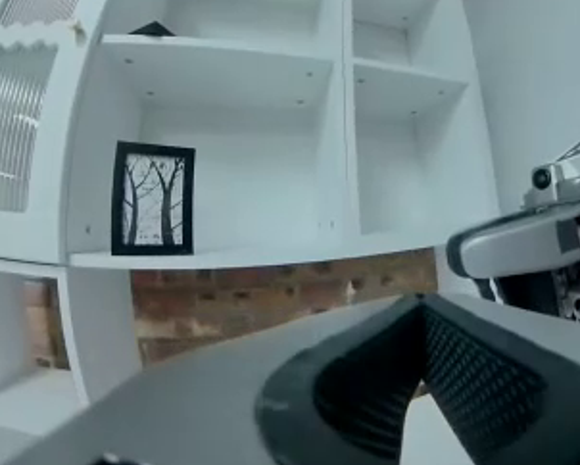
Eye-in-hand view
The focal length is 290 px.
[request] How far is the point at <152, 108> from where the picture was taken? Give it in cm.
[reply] 64.6 centimeters
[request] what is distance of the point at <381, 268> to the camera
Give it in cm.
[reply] 77.5 centimeters
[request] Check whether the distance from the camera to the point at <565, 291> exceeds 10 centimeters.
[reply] Yes
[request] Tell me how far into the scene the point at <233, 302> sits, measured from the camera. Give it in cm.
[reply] 74.3 centimeters
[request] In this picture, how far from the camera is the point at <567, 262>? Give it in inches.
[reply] 4.6 inches
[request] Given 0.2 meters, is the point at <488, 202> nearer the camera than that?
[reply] No
